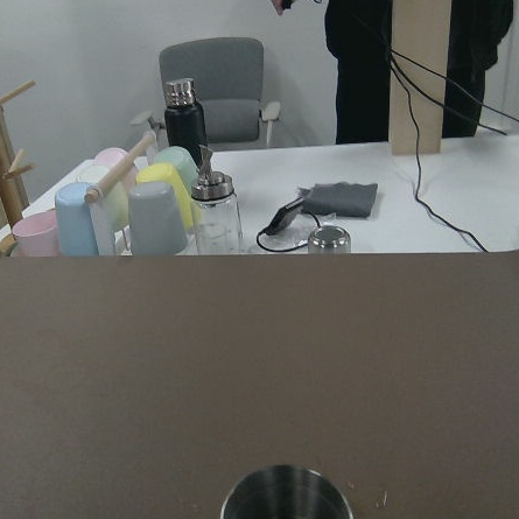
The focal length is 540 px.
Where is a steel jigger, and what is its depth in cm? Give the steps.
Pixel: (286, 495)
Edge pixels: (230, 491), (339, 491)
Span in pixels = 339 - 230 = 109 px
Real span ≈ 6.7 cm
Distance = focal length * real span / span in pixels = 540 * 6.7 / 109 = 33.2 cm
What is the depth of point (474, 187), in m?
0.935
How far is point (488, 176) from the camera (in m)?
0.967
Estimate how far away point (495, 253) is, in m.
0.543
